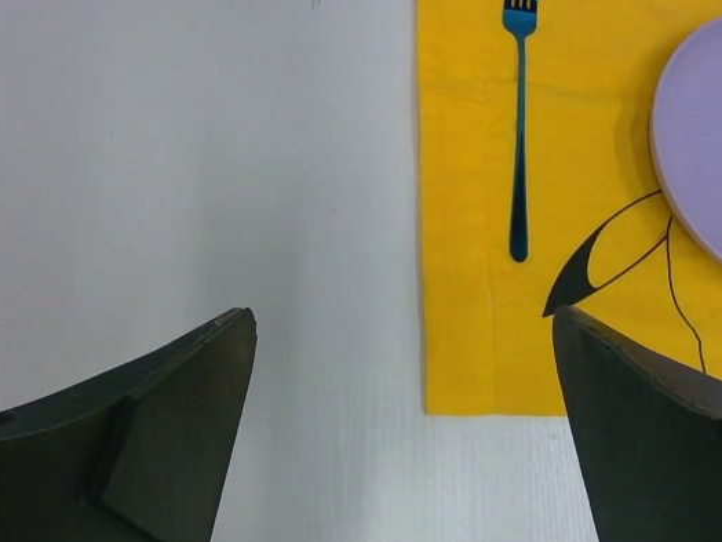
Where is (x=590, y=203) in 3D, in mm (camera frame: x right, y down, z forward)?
(147, -43, 333)

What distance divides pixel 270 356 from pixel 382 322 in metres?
0.067

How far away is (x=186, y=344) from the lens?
0.386 ft

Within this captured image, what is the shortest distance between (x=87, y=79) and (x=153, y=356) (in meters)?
0.293

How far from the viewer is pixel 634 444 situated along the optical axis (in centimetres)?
9.4

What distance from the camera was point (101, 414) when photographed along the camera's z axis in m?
0.081

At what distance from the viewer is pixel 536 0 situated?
35.7 centimetres

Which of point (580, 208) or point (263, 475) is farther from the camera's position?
point (580, 208)

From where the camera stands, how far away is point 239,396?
5.58 inches

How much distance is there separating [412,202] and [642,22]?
8.40 inches

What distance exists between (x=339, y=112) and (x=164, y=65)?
11.3 centimetres

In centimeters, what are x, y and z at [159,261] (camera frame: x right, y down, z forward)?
(-11.6, -0.6, 31.9)

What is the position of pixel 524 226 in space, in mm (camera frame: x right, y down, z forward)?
(102, -28, 328)

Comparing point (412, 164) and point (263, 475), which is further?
point (412, 164)

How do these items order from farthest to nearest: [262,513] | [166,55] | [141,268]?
[166,55] → [141,268] → [262,513]

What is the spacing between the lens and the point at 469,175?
333 millimetres

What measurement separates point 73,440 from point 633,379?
0.089 meters

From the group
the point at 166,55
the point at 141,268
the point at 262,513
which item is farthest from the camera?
the point at 166,55

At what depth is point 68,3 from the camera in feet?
1.135

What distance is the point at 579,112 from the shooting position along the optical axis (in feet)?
1.126

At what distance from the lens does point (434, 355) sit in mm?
313

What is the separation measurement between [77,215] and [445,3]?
0.882 ft

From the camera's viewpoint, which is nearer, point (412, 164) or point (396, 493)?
point (396, 493)
